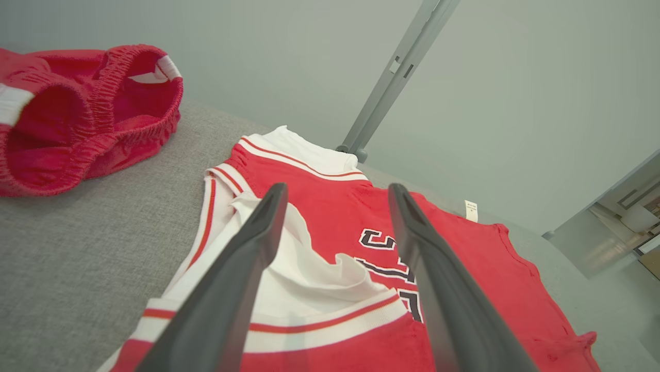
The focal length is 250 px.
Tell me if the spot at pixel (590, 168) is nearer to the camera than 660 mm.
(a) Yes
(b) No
b
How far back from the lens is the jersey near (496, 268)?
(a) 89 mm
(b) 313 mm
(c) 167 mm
b
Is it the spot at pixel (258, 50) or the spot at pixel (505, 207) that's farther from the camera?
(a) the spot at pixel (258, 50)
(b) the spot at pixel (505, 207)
b
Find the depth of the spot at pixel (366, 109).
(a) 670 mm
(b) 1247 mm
a
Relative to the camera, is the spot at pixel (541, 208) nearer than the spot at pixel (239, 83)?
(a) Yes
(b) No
b
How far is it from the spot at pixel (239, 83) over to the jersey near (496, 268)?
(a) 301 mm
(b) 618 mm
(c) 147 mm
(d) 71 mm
b
